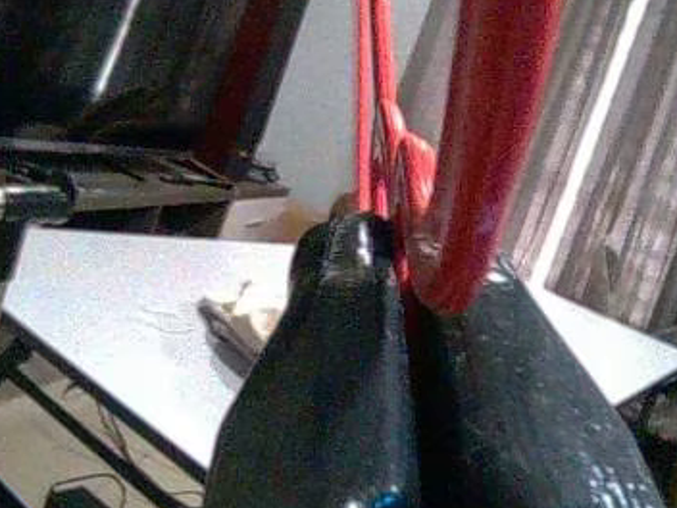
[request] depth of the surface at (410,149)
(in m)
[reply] 0.092 m
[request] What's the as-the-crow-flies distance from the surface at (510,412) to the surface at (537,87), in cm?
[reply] 2.5 cm
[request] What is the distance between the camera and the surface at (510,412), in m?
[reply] 0.062 m
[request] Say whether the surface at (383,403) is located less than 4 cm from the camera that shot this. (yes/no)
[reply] No
